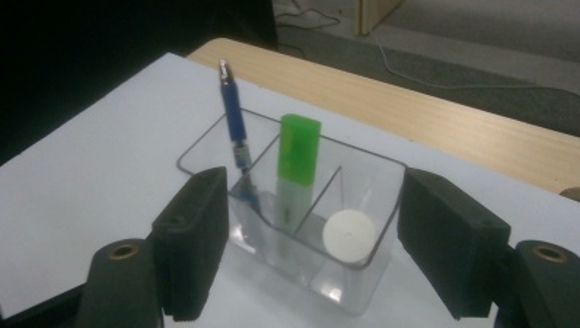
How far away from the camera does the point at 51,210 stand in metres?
0.321

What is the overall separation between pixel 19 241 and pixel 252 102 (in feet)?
0.916

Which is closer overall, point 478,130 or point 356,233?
point 356,233

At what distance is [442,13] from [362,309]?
194.2 centimetres

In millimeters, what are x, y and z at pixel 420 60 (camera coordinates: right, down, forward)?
(616, -488, 1505)

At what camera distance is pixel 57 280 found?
26.8 cm

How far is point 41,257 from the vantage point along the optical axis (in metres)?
0.286

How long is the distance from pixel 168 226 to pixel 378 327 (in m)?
0.195

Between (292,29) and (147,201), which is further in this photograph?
(292,29)

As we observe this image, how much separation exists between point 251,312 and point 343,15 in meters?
1.944

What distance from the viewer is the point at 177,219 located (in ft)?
0.224

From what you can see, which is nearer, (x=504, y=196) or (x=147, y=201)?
(x=504, y=196)

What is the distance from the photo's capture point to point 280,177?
0.665ft

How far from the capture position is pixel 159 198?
0.311 metres

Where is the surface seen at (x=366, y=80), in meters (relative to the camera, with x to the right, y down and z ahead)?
(0.100, -0.109, 0.419)

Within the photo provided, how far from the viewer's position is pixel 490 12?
66.13 inches

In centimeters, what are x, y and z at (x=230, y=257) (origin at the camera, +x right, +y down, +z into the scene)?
(-4.9, 7.7, 26.0)

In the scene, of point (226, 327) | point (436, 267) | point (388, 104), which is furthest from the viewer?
point (388, 104)

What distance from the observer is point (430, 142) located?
337 mm

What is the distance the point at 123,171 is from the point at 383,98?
1.032ft

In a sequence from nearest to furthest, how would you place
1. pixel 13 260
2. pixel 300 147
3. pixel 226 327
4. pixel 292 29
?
pixel 300 147 < pixel 226 327 < pixel 13 260 < pixel 292 29

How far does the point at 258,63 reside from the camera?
48.4cm

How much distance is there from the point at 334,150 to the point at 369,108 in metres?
0.212
